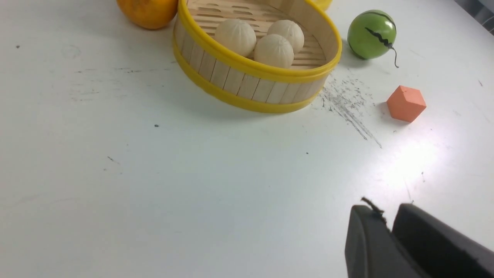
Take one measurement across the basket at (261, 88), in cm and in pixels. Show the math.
Real size ≈ 21.4 cm
Edge pixels: (175, 56), (339, 56)
Apparent size = 339 - 175 = 164 px
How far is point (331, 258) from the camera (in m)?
0.346
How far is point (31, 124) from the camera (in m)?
0.337
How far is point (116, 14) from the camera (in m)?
0.476
